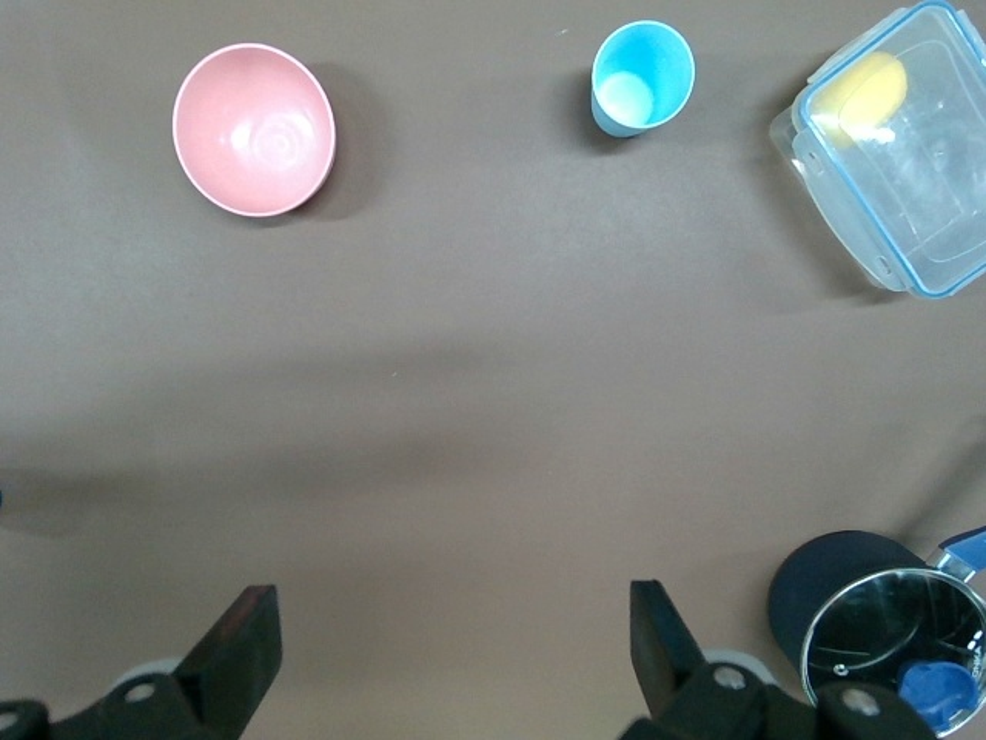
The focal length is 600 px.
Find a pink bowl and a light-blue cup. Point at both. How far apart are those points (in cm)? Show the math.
Pink bowl: at (251, 124), depth ≈ 52.2 cm
Light-blue cup: at (644, 62), depth ≈ 49.4 cm
Difference in the image plane ≈ 34.2 cm
Depth difference = 52.2 − 49.4 = 2.8 cm
Straight-line distance = √(difference in the image plane² + depth difference²) = √(34.2² + 2.8²) = 34.3 cm
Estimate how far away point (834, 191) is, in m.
0.484
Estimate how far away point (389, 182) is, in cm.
53.9
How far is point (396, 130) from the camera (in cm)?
53.1
